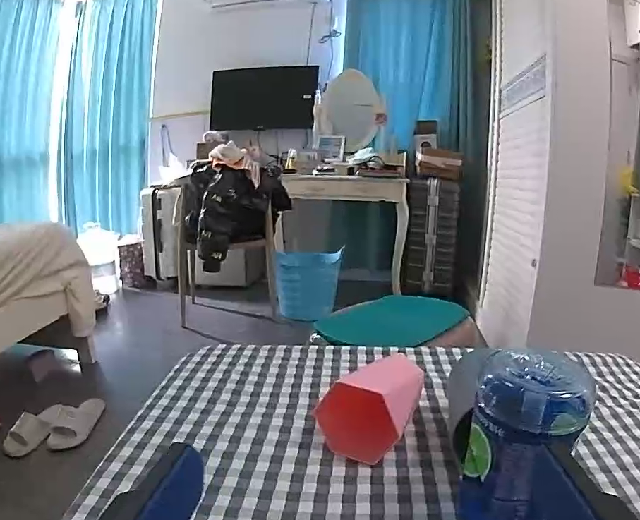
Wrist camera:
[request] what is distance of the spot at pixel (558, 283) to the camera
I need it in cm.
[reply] Approximately 119.0 cm.
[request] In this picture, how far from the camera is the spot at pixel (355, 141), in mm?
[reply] Estimated at 2690 mm.
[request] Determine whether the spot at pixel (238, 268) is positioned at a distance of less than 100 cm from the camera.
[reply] no
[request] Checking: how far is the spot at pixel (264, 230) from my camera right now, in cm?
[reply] Roughly 204.2 cm.
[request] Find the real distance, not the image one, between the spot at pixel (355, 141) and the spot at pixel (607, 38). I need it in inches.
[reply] Around 70.7 in.
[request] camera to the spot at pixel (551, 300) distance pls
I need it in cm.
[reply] Depth: 120.4 cm.
